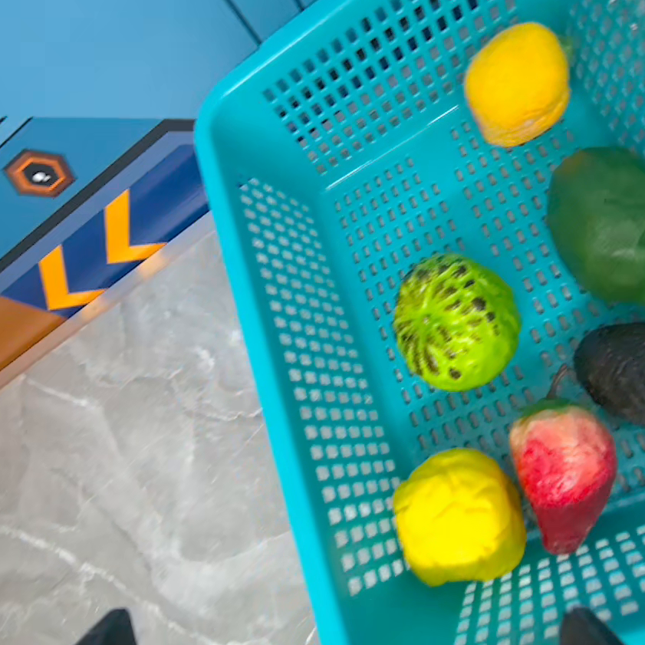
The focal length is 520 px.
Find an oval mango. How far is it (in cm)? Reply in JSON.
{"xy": [620, 223], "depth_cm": 26.0}
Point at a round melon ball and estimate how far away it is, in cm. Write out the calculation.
Location: (455, 321)
Endpoints: (402, 284), (508, 363)
Size in the image = sqrt((508 - 402)^2 + (363 - 284)^2) = 132 px
Real size: about 7.1 cm
Depth = focal length * real size / size in the image = 520 * 7.1 / 132 = 28.0 cm
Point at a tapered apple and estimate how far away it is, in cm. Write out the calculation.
Location: (562, 472)
Endpoints: (519, 480), (614, 442)
Size in the image = sqrt((614 - 519)^2 + (480 - 442)^2) = 102 px
Real size: about 4.8 cm
Depth = focal length * real size / size in the image = 520 * 4.8 / 102 = 24.5 cm
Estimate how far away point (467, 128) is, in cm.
37.2
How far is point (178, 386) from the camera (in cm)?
43.4
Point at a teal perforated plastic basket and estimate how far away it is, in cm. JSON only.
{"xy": [217, 166], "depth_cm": 32.2}
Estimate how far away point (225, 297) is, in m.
0.434
